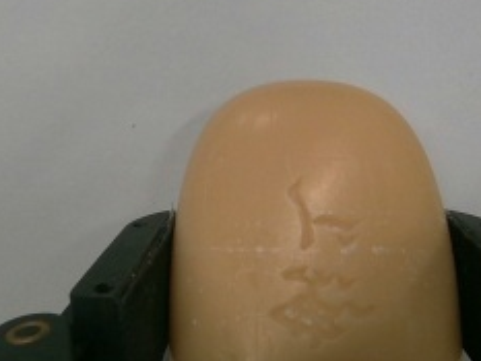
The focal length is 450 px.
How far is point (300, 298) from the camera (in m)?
0.073
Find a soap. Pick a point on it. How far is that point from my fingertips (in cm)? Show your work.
Where the fingertips would meet: at (298, 246), depth ≈ 11.4 cm
Soap: at (316, 331), depth ≈ 7.1 cm
Forward = object depth - fingertip depth = 7.1 - 11.4 = -4.3 cm
Right of the fingertips ≈ -0.1 cm
Down from the fingertips ≈ 1.1 cm
Total distance = √(forward² + right² + down²) = √((-4.3)² + (-0.1)² + 1.1²) = 4.4 cm
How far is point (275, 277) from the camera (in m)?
0.074
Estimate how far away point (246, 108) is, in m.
0.089
